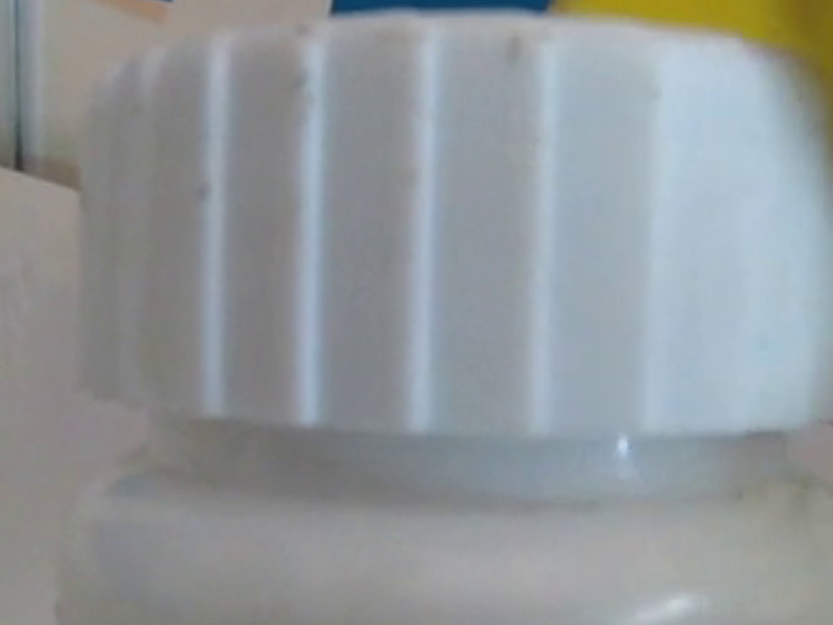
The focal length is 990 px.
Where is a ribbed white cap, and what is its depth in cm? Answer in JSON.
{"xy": [518, 227], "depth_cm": 3.7}
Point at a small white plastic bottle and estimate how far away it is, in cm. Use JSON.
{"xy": [462, 603], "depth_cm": 3.9}
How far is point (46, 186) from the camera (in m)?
0.673
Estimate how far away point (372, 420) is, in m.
0.040
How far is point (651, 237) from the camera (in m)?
0.037
